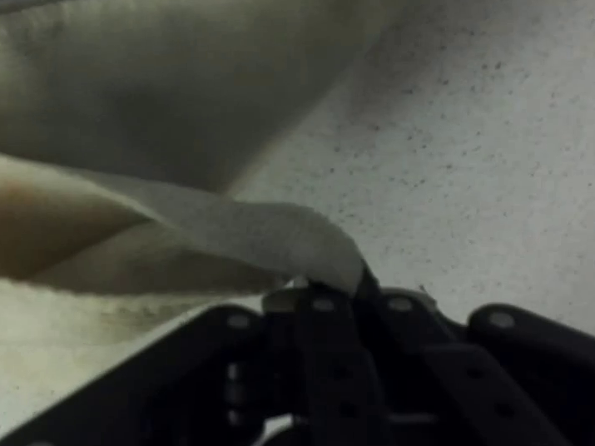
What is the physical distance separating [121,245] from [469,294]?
187mm

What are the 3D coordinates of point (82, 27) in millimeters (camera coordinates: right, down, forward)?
(-62, -57, 169)

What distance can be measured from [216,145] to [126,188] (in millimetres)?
57

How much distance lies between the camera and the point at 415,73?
22.3 centimetres

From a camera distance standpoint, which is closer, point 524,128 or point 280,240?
point 280,240

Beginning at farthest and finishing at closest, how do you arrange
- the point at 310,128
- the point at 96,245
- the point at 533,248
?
1. the point at 533,248
2. the point at 310,128
3. the point at 96,245

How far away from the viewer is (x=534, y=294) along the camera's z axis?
32.2cm

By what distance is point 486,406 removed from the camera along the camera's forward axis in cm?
9.6

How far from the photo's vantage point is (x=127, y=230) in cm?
18.1

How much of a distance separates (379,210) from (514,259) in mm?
85

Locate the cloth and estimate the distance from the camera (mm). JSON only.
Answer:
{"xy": [175, 74], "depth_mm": 188}

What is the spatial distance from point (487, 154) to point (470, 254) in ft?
0.17

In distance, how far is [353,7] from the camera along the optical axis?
0.645 feet

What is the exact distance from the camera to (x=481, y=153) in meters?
0.26

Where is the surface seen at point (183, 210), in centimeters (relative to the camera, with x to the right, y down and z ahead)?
(-3.0, -0.3, 15.5)

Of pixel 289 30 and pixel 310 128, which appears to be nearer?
pixel 289 30

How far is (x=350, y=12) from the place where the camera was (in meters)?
0.20

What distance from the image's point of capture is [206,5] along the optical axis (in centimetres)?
17.9
